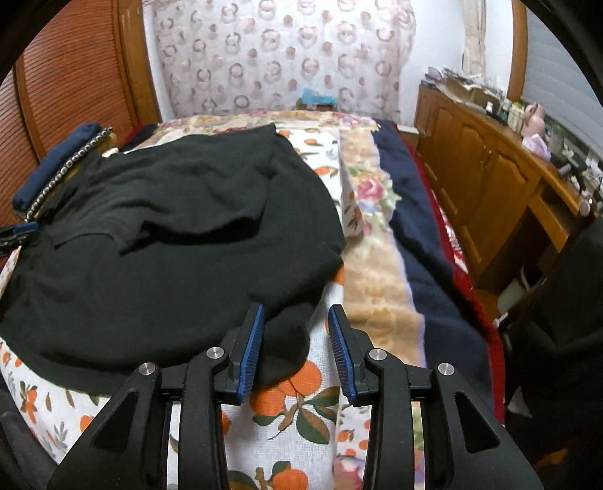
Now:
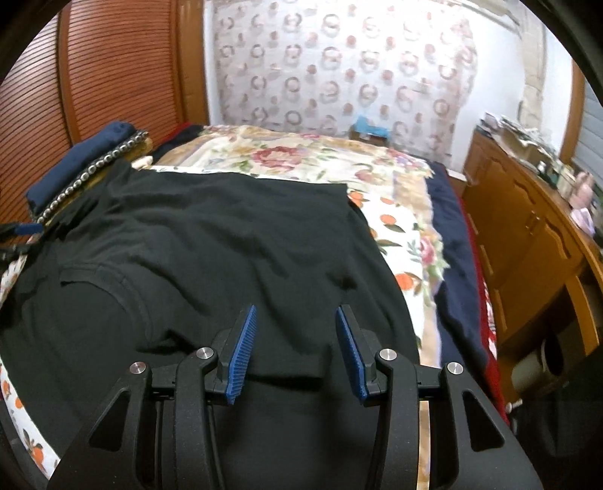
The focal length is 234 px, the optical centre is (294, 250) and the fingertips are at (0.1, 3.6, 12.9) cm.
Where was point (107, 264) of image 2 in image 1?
[93, 217]
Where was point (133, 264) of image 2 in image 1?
[115, 209]
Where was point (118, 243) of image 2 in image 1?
[101, 203]
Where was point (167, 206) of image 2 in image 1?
[137, 168]
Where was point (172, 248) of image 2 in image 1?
[144, 188]
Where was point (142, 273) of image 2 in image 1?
[123, 211]
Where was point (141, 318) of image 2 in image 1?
[124, 235]
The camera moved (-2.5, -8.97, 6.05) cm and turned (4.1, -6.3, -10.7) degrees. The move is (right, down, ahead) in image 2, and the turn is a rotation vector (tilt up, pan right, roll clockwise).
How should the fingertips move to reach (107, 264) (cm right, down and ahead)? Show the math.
In image 1: (93, 217)
Lens distortion: too large to triangulate
Depth by eye ≈ 19.8 cm
Right of the camera ≈ -20.8 cm
Down from the camera ≈ 1.5 cm
From the fingertips = (right, down, depth) − fingertips = (-20.8, 1.5, 19.8) − (0.1, 3.6, 12.9) = (-20.9, -2.1, 6.9) cm
Between the fingers? no
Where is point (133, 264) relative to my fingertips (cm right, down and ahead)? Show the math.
In image 1: (115, 209)
Lens distortion: too large to triangulate
Depth by eye ≈ 20.0 cm
Right of the camera ≈ -16.7 cm
Down from the camera ≈ 1.4 cm
From the fingertips = (right, down, depth) − fingertips = (-16.7, 1.4, 20.0) − (0.1, 3.6, 12.9) = (-16.8, -2.2, 7.1) cm
Between the fingers? no
